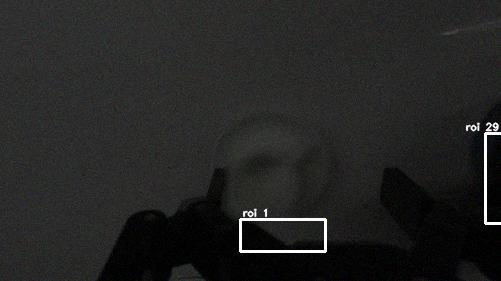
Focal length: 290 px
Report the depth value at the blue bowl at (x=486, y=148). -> 24.3 centimeters from the camera.
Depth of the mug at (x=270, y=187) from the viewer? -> I'd say 31.0 centimeters.
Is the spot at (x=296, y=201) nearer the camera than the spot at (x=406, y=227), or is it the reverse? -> The spot at (x=406, y=227) is in front.
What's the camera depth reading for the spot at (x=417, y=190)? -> Close to 12.9 centimeters.
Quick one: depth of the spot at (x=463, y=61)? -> The camera is 25.5 centimeters from the spot at (x=463, y=61).
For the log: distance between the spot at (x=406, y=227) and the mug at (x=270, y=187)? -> roughly 18.4 centimeters
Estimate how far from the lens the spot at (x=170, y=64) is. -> Approximately 28.2 centimeters.
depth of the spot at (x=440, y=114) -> About 27.2 centimeters from the camera.
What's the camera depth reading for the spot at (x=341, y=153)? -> The depth is 29.6 centimeters.
